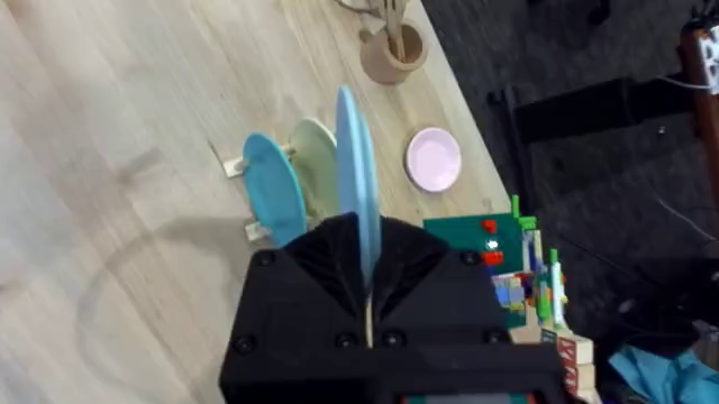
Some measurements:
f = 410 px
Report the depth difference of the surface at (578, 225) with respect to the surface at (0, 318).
1.50m
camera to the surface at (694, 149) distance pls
2.25m
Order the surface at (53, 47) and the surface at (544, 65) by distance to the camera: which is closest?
the surface at (53, 47)
